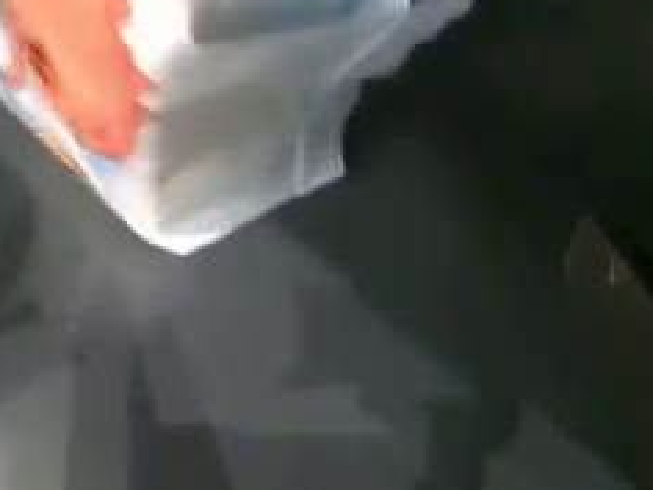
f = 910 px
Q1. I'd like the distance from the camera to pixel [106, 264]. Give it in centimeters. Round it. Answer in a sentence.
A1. The camera is separated from pixel [106, 264] by 23 cm.

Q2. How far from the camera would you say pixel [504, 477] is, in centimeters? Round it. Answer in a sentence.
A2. The depth of pixel [504, 477] is 23 cm.

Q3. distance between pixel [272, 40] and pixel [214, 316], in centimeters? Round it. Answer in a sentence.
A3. The estimated distance from pixel [214, 316] to pixel [272, 40] is 9 cm.

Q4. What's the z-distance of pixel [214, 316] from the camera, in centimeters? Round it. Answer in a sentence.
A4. From the viewpoint of this photo, pixel [214, 316] is 23 cm away.

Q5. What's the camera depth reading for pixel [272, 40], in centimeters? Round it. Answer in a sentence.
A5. The distance from the camera to pixel [272, 40] is 16 cm.

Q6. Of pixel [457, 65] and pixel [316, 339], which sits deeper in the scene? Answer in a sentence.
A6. Between pixel [316, 339] and pixel [457, 65], the one that lies farther from the camera is pixel [457, 65].

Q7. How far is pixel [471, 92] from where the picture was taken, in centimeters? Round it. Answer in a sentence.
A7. The image puts pixel [471, 92] at a depth of 26 cm.

